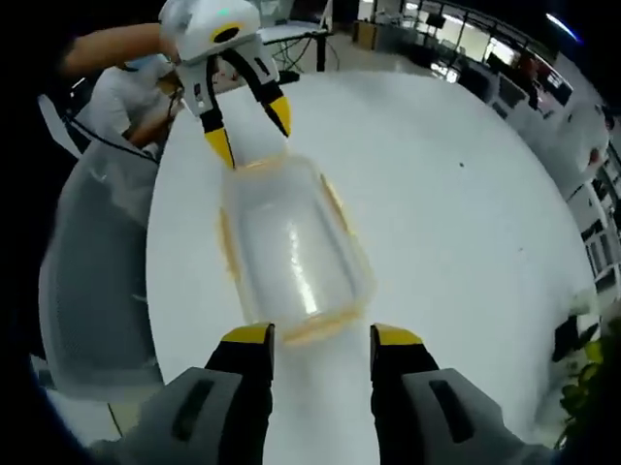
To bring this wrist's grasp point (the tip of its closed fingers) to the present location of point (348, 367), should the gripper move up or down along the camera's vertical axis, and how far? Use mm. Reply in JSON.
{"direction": "down", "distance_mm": 83}

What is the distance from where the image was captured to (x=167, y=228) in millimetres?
256

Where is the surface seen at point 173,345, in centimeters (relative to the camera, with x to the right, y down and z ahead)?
(-18.2, 13.8, 18.3)

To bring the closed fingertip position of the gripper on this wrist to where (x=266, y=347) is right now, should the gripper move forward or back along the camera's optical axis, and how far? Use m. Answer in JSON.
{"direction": "back", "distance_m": 0.047}

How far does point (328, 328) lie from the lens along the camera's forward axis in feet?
0.662

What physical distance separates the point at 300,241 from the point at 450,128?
1.514 ft

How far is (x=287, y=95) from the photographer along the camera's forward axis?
0.417 meters

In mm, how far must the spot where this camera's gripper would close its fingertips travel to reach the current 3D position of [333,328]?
86

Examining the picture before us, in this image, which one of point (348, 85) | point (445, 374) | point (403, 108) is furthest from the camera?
point (348, 85)

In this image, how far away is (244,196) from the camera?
277 millimetres

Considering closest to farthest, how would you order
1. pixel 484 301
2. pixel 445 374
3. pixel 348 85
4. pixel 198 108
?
pixel 445 374 → pixel 198 108 → pixel 484 301 → pixel 348 85

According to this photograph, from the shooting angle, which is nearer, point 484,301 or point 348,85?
point 484,301

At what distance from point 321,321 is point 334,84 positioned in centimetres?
56.2

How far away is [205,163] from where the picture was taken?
0.313m

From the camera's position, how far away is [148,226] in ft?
0.850

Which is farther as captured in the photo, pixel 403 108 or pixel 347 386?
pixel 403 108

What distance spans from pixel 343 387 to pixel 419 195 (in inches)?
10.81

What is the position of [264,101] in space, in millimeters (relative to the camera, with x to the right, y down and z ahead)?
(-58, -145, 181)

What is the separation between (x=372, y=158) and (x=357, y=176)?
5.2 cm

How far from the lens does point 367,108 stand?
15.17 inches

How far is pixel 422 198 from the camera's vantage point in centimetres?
27.6

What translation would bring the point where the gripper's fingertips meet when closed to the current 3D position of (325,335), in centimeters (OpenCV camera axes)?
(-0.3, 5.0, 7.1)

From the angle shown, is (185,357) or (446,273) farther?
(446,273)

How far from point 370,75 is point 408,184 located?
0.505 metres

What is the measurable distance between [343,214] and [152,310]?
29.7cm

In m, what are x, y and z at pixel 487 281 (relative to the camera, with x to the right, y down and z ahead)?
(0.244, 0.066, 0.216)

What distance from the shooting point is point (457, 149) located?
0.338 meters
